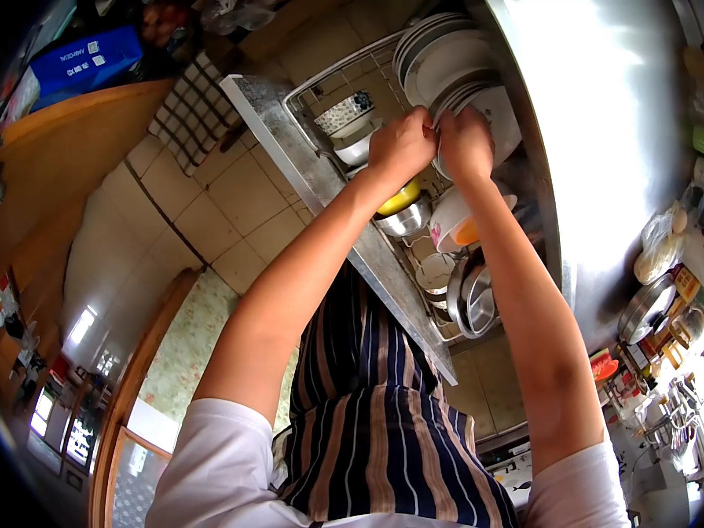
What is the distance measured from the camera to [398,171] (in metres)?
0.294

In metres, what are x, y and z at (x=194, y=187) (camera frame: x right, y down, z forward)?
(-0.714, -0.333, 1.031)

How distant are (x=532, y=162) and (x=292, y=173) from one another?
0.302 metres

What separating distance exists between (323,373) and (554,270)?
0.423 metres

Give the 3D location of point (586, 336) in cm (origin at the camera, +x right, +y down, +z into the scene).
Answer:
(54.7, 18.1, 44.0)

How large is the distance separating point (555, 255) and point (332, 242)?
13.12 inches

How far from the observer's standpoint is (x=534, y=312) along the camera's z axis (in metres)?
0.206

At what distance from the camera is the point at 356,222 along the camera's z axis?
0.945 feet

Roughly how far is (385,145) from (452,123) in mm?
96

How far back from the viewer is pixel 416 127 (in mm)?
297

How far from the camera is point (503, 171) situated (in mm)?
449

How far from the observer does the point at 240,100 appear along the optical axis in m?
0.258

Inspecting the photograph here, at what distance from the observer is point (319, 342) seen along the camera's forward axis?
49.1cm

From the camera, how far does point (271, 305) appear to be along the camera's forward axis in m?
0.249

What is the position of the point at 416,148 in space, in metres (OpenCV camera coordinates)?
(0.076, -0.139, 0.297)

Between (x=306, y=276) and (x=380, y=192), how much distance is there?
122 millimetres

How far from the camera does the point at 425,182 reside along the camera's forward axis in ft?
1.640
